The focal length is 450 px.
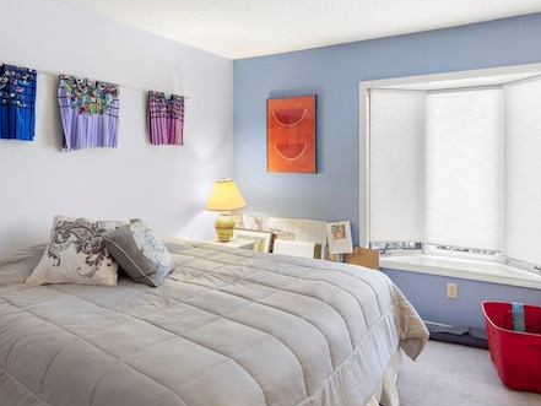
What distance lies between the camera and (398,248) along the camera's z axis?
4.18 m

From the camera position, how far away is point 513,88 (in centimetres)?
374

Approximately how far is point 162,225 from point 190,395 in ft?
8.99

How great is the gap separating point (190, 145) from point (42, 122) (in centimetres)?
150

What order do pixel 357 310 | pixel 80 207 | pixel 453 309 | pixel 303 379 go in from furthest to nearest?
pixel 453 309 > pixel 80 207 > pixel 357 310 > pixel 303 379

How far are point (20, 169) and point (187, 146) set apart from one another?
164cm

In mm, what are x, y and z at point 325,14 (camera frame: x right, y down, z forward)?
(389, -1357, 3324)

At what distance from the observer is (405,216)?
13.5ft

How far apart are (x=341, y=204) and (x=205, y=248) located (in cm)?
148

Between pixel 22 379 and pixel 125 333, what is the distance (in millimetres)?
388

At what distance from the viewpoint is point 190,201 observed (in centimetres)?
418

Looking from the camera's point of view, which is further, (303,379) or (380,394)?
(380,394)

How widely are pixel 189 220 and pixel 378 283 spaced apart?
2.13 m

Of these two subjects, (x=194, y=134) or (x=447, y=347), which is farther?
(x=194, y=134)

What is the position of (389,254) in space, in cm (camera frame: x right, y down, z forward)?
(107, 47, 417)

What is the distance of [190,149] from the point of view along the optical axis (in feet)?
13.7

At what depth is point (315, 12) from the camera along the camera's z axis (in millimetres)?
3296

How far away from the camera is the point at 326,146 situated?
4214 mm

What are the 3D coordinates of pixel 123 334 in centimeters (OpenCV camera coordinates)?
(-55, 49, 162)

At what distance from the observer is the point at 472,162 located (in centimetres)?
397

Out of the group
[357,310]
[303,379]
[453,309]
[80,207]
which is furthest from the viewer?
[453,309]

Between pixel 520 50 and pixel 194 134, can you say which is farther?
pixel 194 134

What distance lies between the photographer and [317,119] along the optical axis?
425 centimetres
